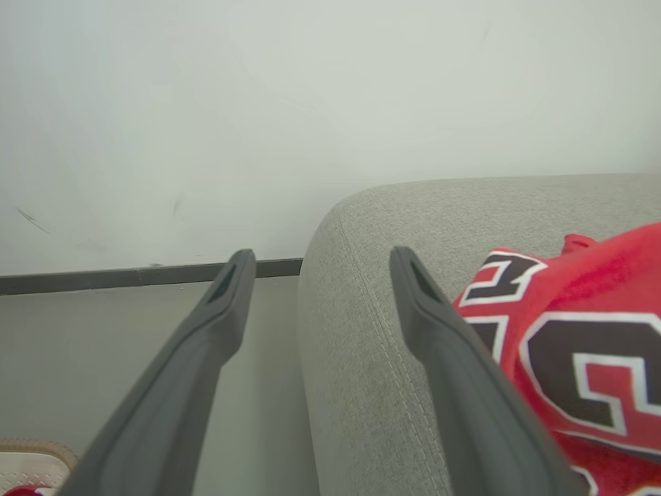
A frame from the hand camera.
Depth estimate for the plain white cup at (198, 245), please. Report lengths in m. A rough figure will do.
No plain white cup in view
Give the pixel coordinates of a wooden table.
Not found
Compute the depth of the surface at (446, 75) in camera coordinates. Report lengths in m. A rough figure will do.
0.62
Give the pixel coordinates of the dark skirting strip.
(69, 279)
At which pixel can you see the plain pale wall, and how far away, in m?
(139, 103), 0.55 m
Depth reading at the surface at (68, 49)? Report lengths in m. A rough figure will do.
0.49
